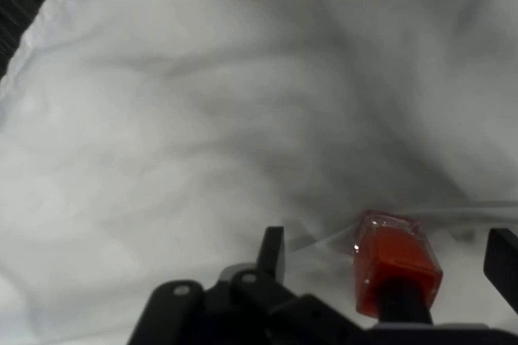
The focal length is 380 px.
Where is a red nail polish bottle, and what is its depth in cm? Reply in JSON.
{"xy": [398, 258], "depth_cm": 14.2}
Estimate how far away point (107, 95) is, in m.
0.17
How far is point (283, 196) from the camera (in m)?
0.18
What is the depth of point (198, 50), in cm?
15.8
